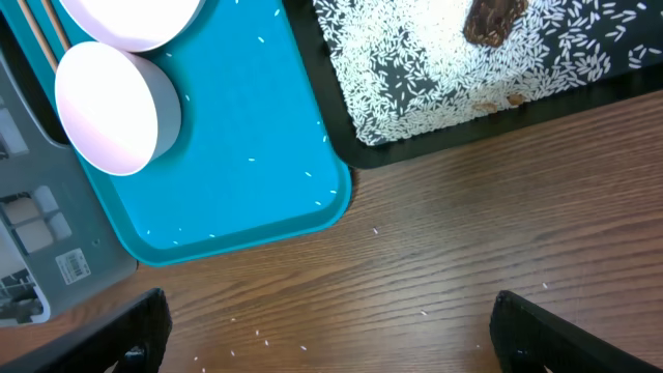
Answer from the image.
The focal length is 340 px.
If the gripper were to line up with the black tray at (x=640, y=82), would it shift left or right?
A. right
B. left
A
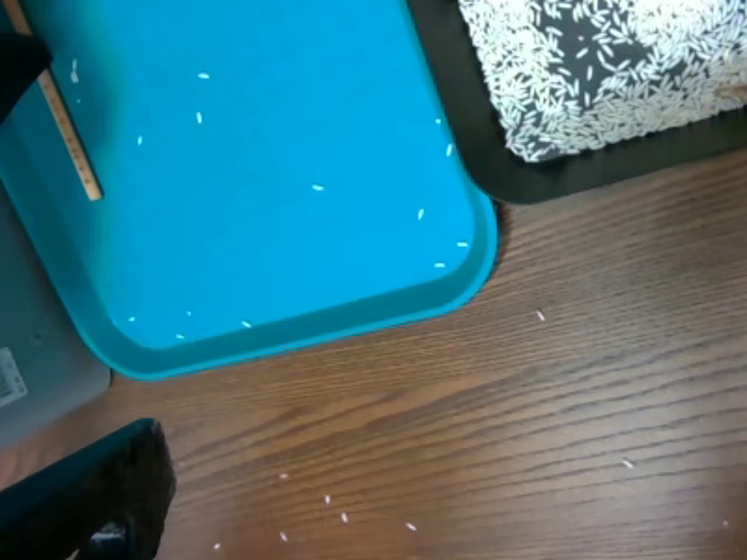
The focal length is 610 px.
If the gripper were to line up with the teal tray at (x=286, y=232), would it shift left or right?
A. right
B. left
B
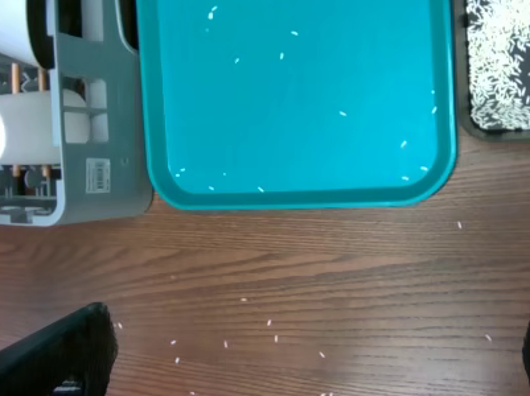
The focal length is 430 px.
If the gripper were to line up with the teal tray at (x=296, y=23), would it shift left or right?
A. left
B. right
A
